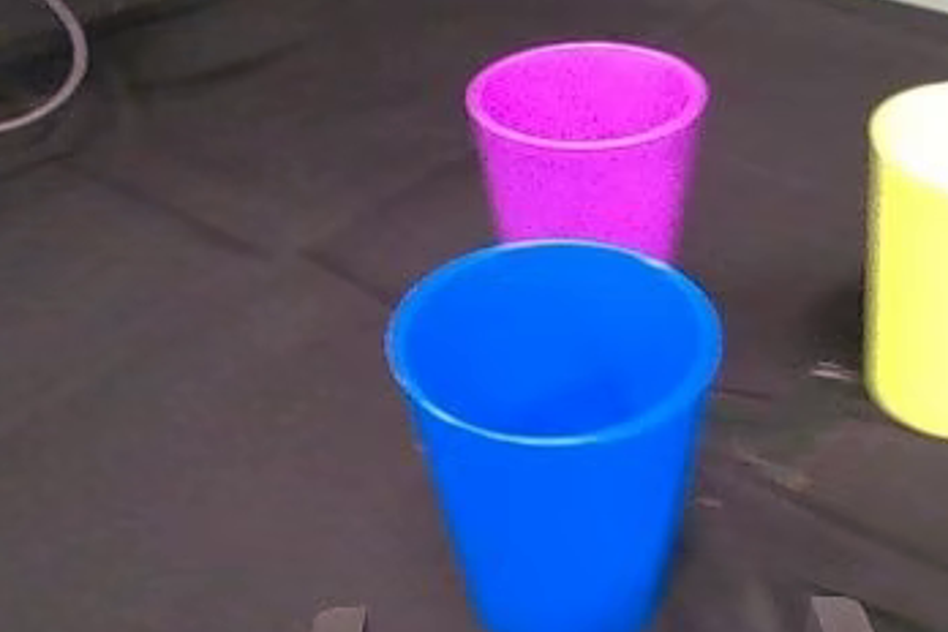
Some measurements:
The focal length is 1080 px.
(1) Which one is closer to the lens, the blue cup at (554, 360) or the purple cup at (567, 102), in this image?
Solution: the blue cup
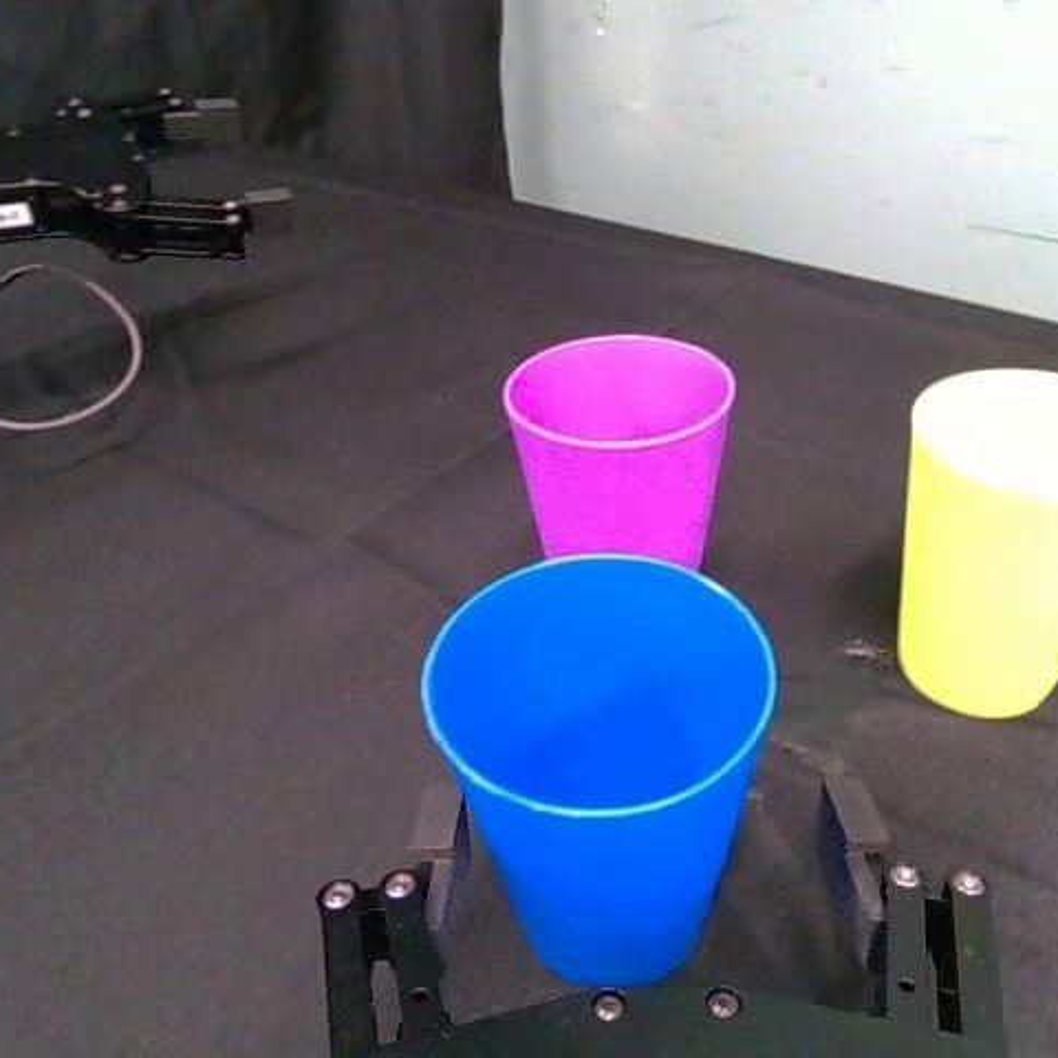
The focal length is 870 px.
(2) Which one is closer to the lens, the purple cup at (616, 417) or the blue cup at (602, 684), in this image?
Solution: the blue cup
